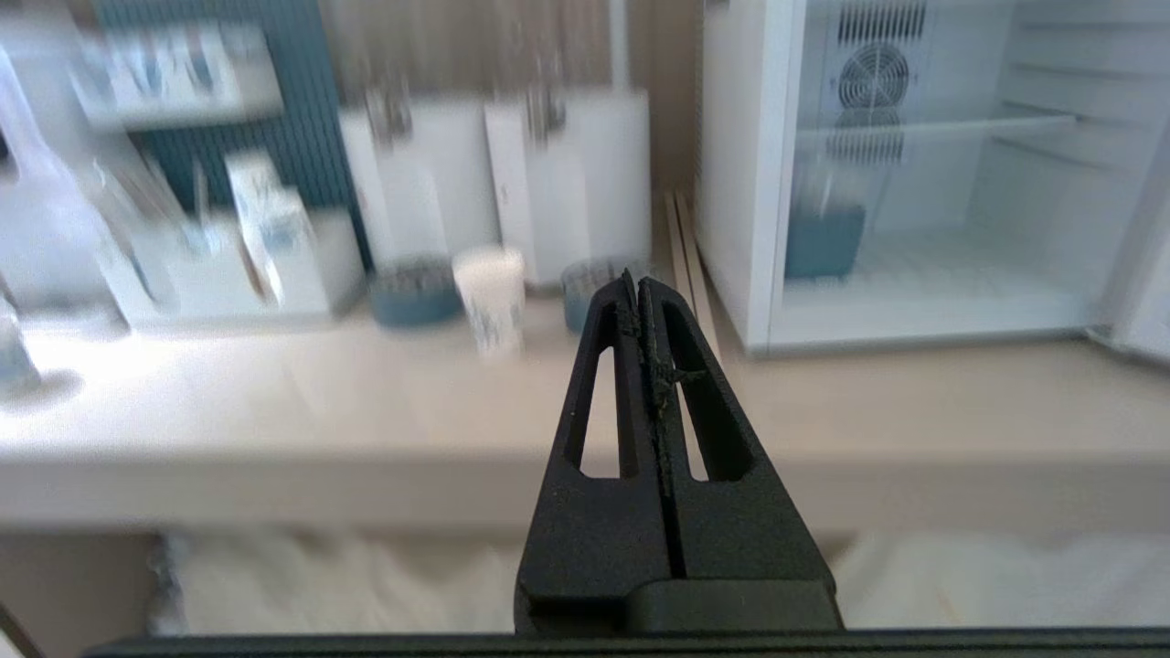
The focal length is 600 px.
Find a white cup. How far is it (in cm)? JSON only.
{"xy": [489, 266], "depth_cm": 64.0}
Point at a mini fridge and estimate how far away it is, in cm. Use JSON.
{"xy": [932, 185], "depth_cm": 73.7}
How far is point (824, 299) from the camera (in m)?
0.611
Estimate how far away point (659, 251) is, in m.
0.858
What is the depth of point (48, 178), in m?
0.725
